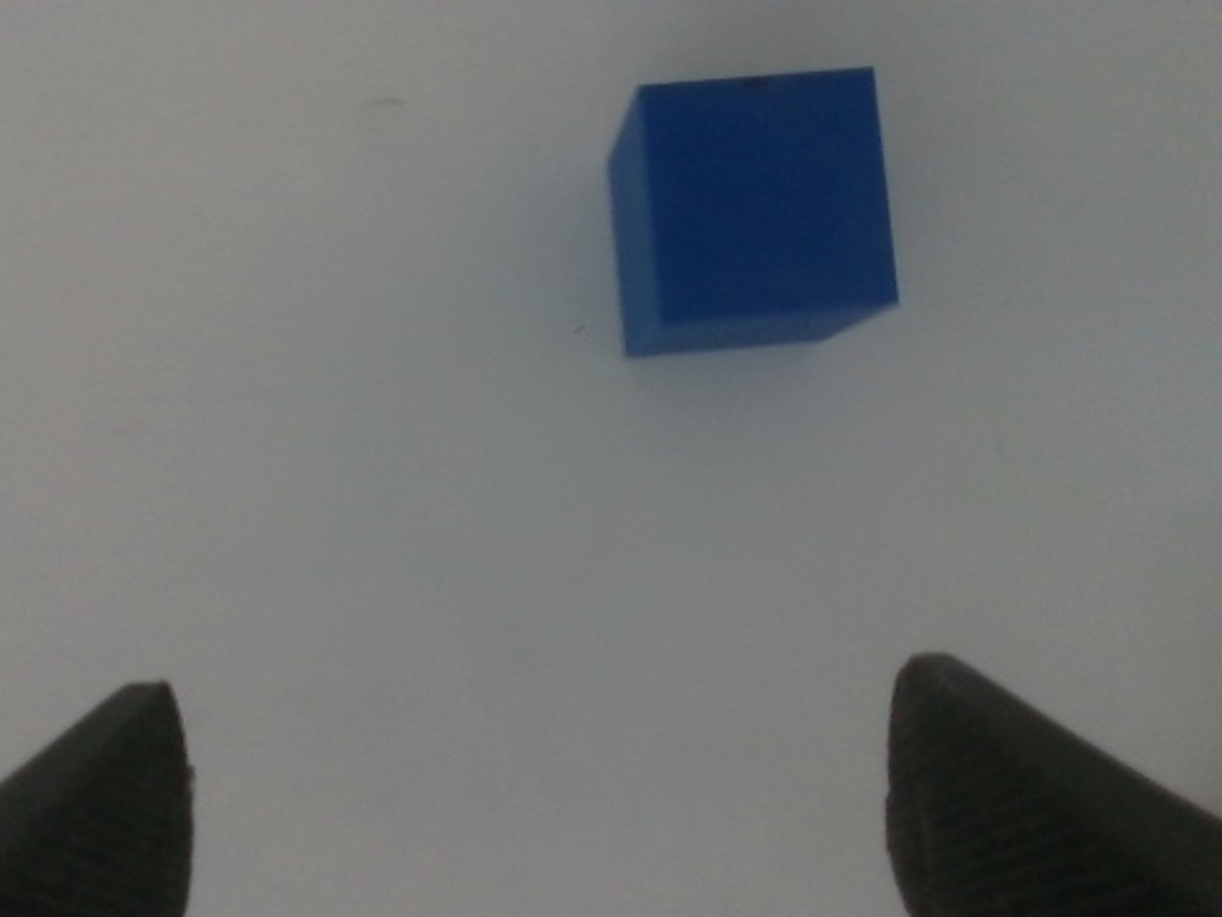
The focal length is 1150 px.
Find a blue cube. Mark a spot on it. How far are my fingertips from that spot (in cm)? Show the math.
Where the fingertips would meet: at (549, 759), depth ≈ 11.9 cm
Blue cube: at (747, 164), depth ≈ 24.1 cm
Forward = object depth - fingertip depth = 24.1 - 11.9 = 12.2 cm
Right of the fingertips ≈ 4.5 cm
Down from the fingertips ≈ -9.3 cm
Distance = sqrt(forward^2 + right^2 + down^2) = sqrt(12.2^2 + 4.5^2 + (-9.3)^2) = 16.0 cm
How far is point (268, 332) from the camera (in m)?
0.284
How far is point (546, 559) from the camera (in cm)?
28.5
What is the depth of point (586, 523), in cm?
28.7
